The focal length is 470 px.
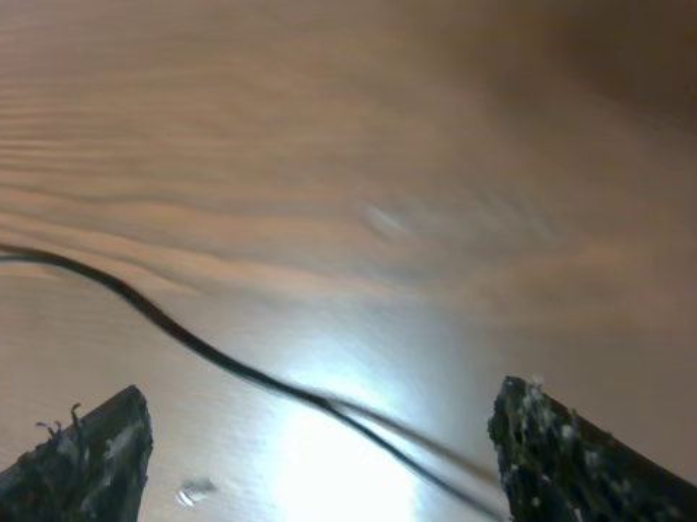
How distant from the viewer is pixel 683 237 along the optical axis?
0.649ft

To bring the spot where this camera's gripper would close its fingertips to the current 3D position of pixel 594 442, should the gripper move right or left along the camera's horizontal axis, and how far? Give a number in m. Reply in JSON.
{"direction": "right", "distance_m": 0.044}

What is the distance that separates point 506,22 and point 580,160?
0.066 metres

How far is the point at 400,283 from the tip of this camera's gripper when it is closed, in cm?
14.2

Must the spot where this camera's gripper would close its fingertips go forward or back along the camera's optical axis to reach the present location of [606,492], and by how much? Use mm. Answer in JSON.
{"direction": "back", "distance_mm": 31}

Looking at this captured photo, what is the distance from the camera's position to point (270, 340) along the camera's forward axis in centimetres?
25.3

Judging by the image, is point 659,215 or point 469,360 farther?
point 469,360

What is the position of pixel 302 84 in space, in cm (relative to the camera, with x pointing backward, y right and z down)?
(-23.1, -2.3, -8.7)

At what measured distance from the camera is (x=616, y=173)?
0.201 meters

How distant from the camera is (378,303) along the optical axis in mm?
234

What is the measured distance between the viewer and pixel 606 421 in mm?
214

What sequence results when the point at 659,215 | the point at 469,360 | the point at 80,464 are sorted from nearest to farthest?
the point at 80,464 → the point at 659,215 → the point at 469,360

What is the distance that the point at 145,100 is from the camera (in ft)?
0.840

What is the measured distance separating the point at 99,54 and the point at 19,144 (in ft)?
0.279

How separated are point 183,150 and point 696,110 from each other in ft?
0.764

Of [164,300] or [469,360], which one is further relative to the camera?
[164,300]

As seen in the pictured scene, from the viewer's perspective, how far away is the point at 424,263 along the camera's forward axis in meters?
0.226

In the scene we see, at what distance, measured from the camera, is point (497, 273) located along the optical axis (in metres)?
0.218

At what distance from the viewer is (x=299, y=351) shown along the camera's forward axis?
0.249 m

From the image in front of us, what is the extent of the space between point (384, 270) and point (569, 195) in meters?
0.086

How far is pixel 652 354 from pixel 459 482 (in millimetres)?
104

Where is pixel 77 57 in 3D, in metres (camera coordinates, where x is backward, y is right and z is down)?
(-0.265, -0.161, -0.122)

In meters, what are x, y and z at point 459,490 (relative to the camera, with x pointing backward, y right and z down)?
(-0.235, 0.054, 0.112)

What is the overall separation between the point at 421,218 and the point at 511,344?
0.070 meters

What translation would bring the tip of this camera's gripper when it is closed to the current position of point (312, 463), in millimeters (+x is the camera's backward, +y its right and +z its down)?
(-161, -11, 76)

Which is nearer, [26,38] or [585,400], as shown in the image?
[585,400]

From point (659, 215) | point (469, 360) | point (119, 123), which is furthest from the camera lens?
point (119, 123)
